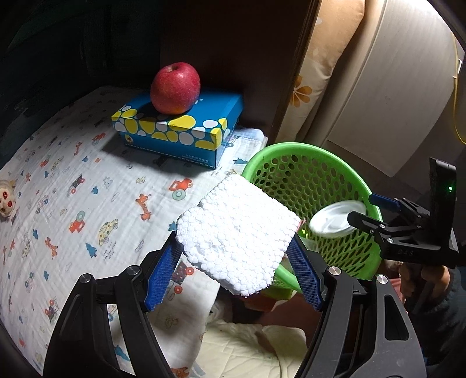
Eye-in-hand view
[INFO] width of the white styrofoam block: 5.8 cm
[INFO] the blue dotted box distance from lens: 25.0 cm
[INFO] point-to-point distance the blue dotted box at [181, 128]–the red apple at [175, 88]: 6.3 cm
